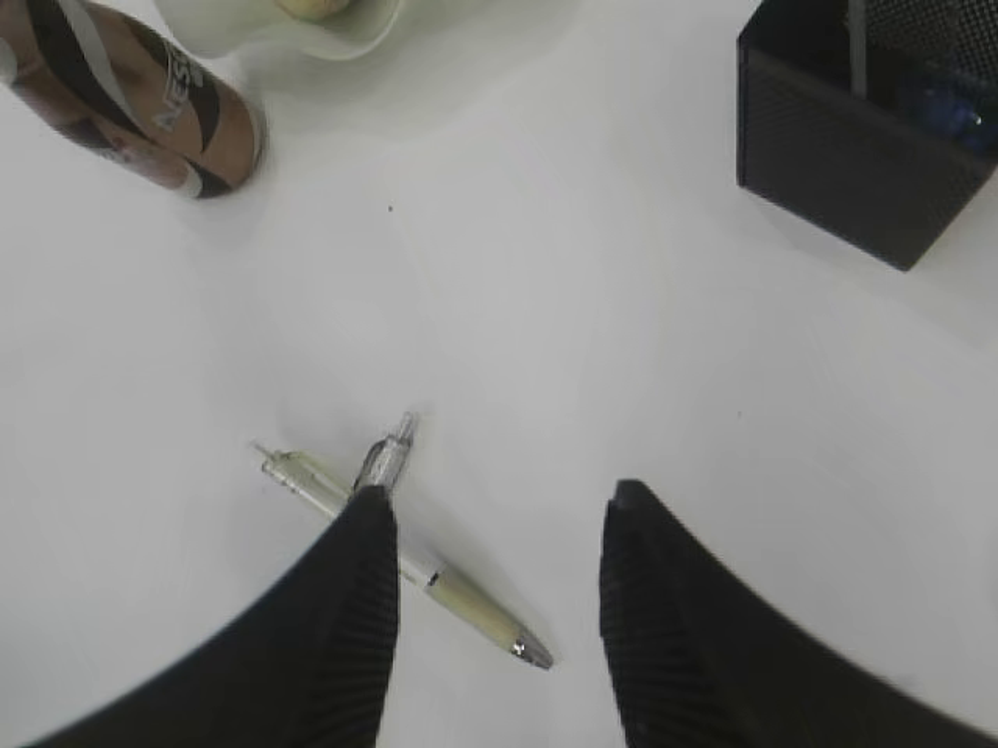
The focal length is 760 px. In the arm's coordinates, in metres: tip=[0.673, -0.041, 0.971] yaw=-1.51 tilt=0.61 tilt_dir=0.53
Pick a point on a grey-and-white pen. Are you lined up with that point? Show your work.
Grey-and-white pen: at (297, 471)
Spot straight below the gripper: (630, 455)
Gap right in the image ≈ -0.133 m
Gap up in the image ≈ -0.006 m
Image right, in the arm's axes = (cos(yaw), sin(yaw)) = (cos(-1.51), sin(-1.51)) = (0.061, -0.998)
Image up, in the arm's axes = (-sin(yaw), cos(yaw)) = (0.998, 0.061)
Move = gap right × image right + gap up × image up = -0.133 × (0.061, -0.998) + (-0.006) × (0.998, 0.061) = (-0.014, 0.132) m
Target = tip + move = (0.673, -0.041) + (-0.014, 0.132) = (0.659, 0.091) m
Distance to move = √((-0.014)² + 0.132²) = 0.133 m
Lined up (within 0.02 m)? 0.133 ≥ 0.02, so no
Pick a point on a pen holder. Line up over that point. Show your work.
Pen holder: at (878, 167)
Spot straight below the gripper: (630, 455)
Gap right in the image ≈ 0.079 m
Gap up in the image ≈ 0.083 m
Image right, in the arm's axes = (cos(yaw), sin(yaw)) = (cos(-1.51), sin(-1.51)) = (0.061, -0.998)
Image up, in the arm's axes = (-sin(yaw), cos(yaw)) = (0.998, 0.061)
Move = gap right × image right + gap up × image up = 0.079 × (0.061, -0.998) + 0.083 × (0.998, 0.061) = (0.088, -0.074) m
Target = tip + move = (0.673, -0.041) + (0.088, -0.074) = (0.761, -0.115) m
Distance to move = √(0.088² + (-0.074)²) = 0.115 m
Lined up before moving (within 0.02 m)? 0.115 ≥ 0.02, so no
